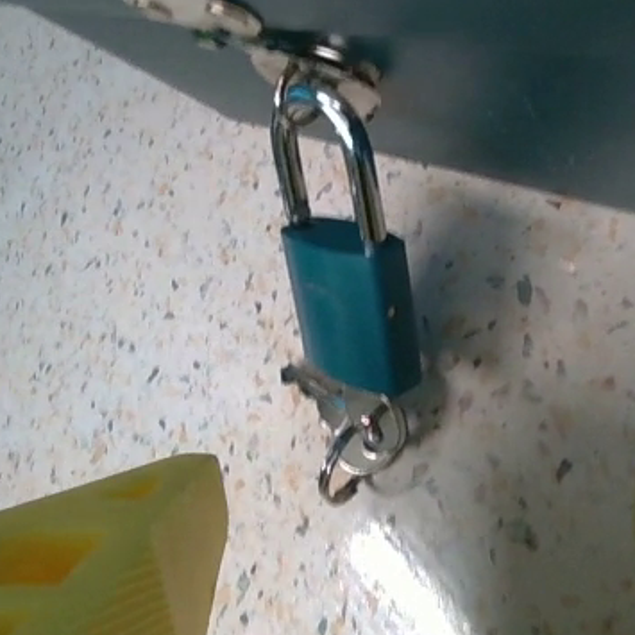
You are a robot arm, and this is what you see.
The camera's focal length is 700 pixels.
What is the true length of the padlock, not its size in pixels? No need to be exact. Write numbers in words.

Forty-nine millimetres

